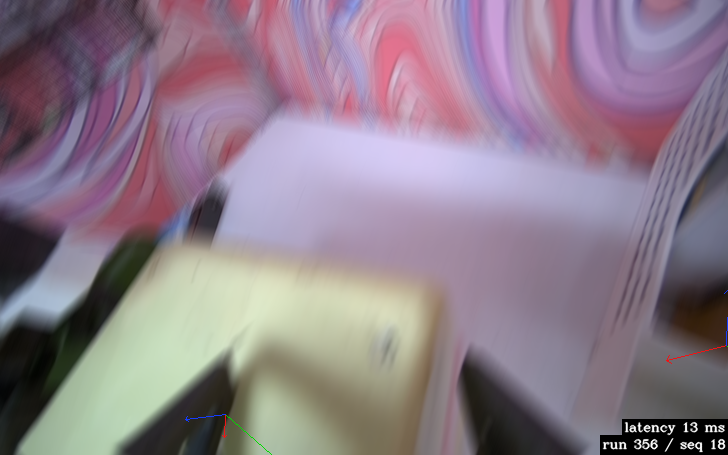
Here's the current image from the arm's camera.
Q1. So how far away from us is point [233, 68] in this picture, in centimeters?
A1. 67.8

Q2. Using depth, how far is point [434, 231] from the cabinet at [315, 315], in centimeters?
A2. 29.7

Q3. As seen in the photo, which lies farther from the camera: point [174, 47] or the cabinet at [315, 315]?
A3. point [174, 47]

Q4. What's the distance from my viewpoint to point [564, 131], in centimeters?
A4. 35.3

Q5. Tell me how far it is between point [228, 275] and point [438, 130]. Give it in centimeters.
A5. 46.1

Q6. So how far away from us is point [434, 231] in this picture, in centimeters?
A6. 36.5

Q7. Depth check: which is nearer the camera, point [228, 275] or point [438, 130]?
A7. point [228, 275]

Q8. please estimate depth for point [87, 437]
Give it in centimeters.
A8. 11.4

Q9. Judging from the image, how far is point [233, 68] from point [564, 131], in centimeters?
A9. 74.2

